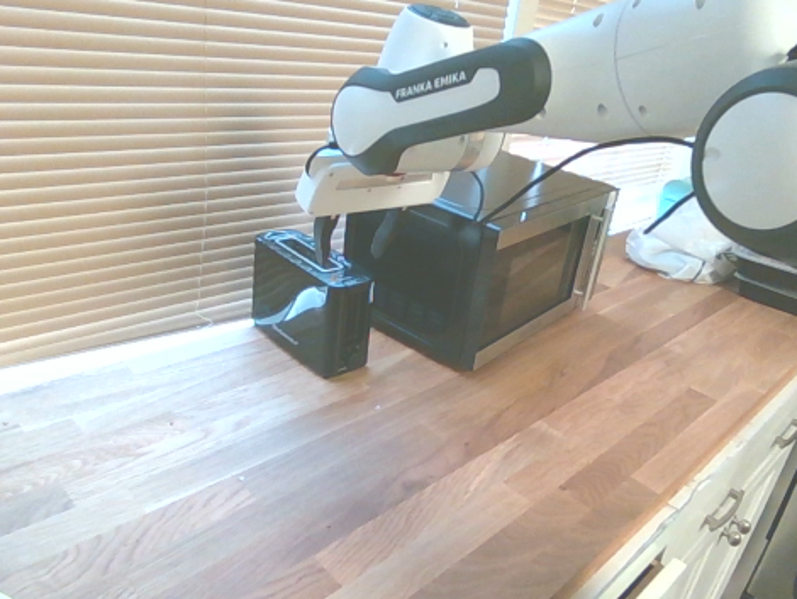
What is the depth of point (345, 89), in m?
0.62
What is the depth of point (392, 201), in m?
0.85
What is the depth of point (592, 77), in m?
0.48
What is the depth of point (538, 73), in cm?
49.0
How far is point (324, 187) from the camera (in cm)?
76.6
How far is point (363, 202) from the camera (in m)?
0.82
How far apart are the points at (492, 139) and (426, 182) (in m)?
0.20
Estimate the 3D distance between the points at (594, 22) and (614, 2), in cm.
2.1
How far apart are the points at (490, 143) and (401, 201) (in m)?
0.21
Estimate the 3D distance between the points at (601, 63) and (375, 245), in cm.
51.2
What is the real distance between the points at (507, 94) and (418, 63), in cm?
22.2
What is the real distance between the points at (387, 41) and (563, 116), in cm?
28.6
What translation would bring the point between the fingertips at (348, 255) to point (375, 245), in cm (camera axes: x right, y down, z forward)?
3.5, -1.5, 1.8
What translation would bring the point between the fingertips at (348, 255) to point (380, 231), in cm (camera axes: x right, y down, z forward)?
4.3, -3.2, 0.2
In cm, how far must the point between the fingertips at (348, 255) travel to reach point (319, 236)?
6.8
